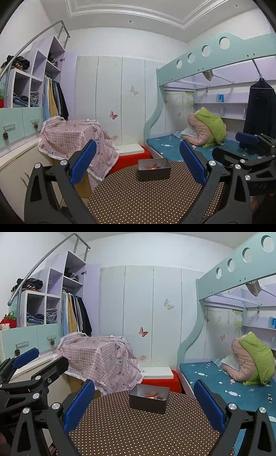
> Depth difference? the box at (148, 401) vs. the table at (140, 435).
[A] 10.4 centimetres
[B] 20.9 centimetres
A
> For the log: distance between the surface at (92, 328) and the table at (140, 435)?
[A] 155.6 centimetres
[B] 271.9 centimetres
A
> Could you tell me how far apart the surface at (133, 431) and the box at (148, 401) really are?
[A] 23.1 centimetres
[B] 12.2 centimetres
B
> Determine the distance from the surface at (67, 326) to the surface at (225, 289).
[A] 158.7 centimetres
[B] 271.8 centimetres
A
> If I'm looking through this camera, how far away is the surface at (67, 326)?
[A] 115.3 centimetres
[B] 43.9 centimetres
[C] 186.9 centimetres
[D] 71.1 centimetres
A
